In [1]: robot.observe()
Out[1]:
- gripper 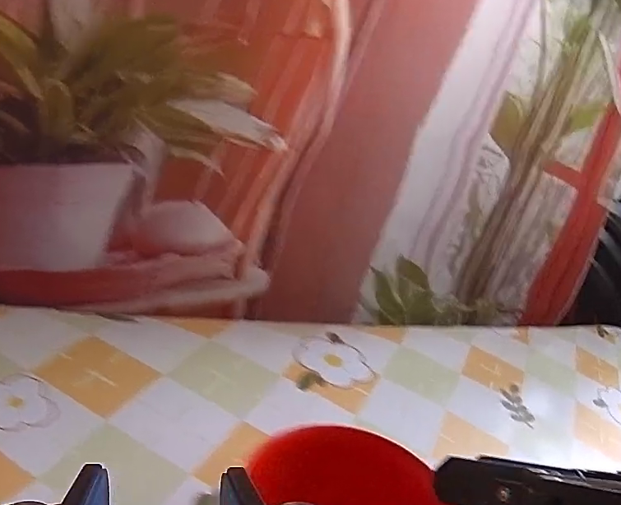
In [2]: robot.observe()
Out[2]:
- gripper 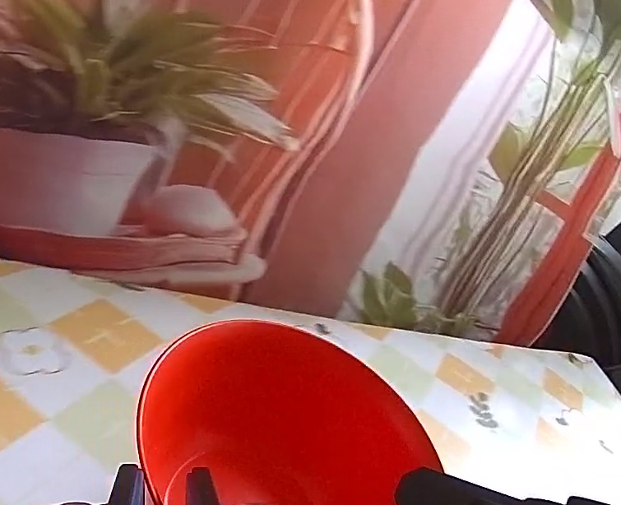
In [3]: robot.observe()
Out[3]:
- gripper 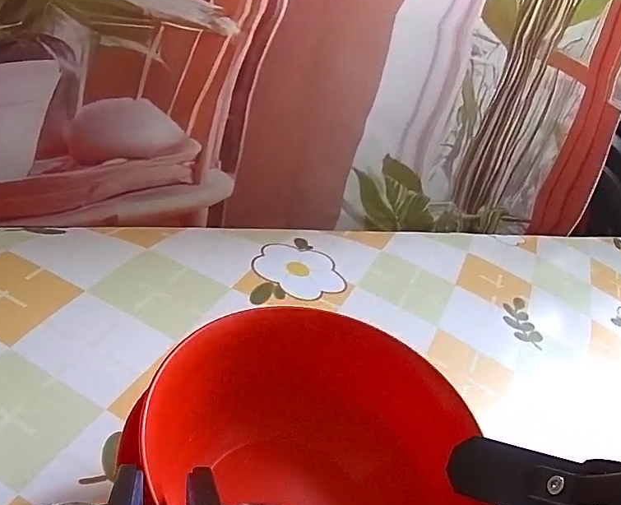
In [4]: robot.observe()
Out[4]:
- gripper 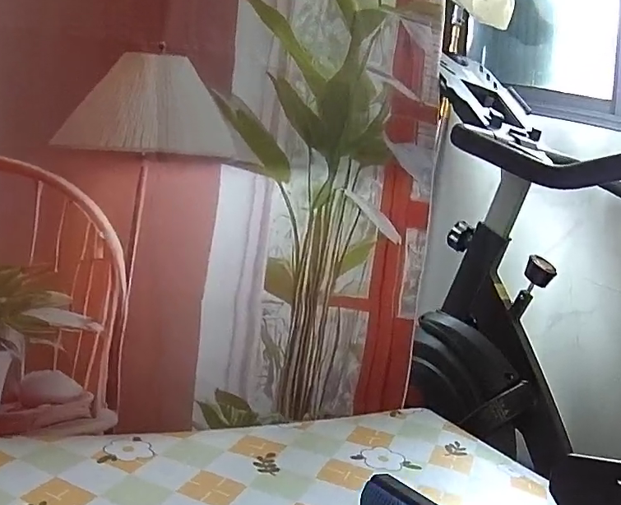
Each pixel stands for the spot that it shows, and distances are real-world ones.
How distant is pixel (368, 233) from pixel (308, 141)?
18.2 centimetres
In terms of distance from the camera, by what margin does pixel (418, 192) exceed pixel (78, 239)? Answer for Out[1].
16.7 centimetres
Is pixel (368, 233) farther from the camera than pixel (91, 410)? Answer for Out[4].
yes
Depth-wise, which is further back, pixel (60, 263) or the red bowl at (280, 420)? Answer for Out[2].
pixel (60, 263)
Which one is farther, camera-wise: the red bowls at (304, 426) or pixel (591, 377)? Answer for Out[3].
pixel (591, 377)
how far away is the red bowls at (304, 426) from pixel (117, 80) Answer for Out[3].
28.5 centimetres
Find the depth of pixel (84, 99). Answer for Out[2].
41.3 centimetres
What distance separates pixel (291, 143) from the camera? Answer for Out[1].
49.8 centimetres
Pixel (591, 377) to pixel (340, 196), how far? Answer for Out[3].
28.0 centimetres
